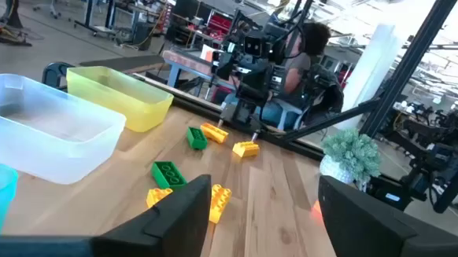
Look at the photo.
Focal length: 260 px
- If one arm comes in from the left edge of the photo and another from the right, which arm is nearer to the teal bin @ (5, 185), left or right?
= left
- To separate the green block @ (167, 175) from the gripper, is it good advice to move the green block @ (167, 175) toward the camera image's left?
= yes
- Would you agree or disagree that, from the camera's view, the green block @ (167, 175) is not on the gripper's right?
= agree
